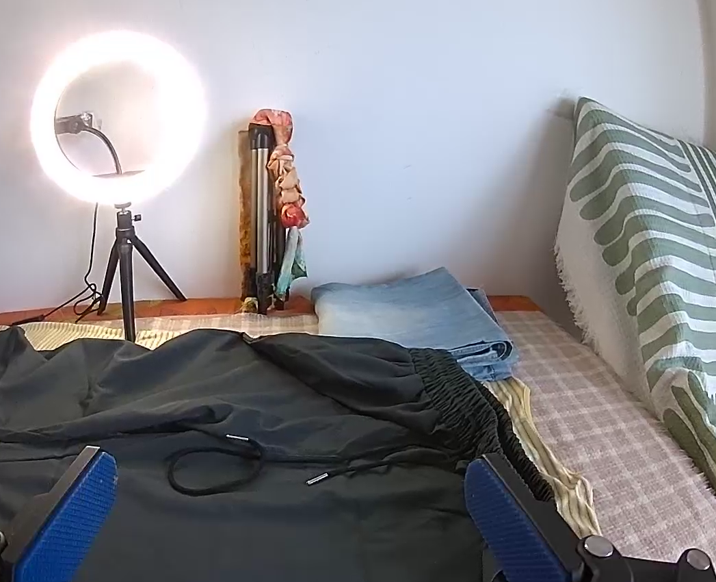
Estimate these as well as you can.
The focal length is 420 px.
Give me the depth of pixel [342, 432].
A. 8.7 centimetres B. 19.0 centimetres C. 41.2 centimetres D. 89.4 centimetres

C

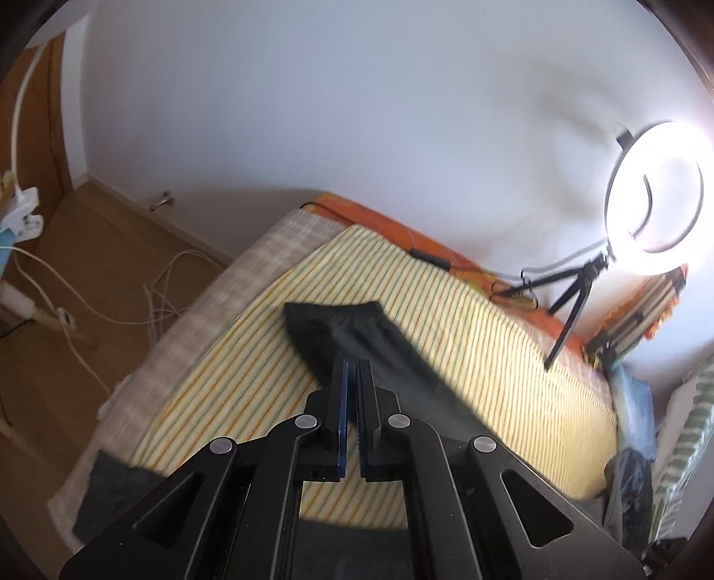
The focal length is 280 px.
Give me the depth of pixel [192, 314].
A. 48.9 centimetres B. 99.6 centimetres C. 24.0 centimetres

C

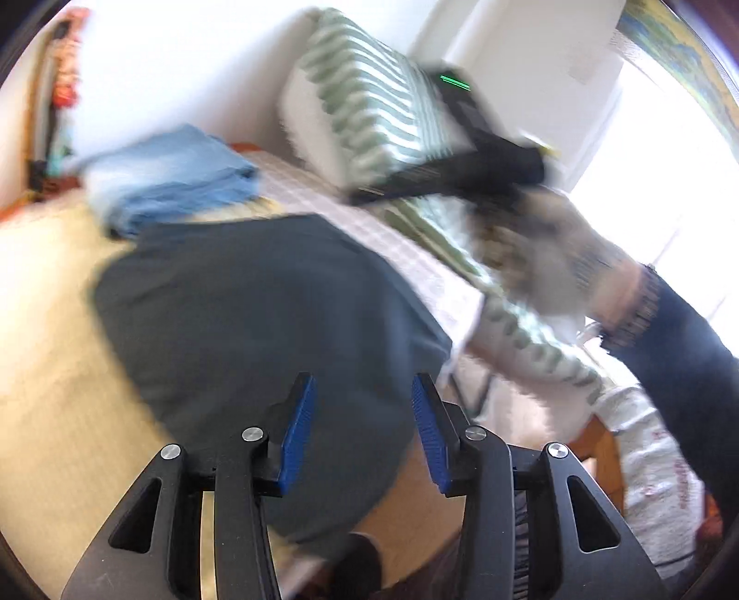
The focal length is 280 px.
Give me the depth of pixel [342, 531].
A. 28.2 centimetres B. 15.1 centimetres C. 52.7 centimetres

B

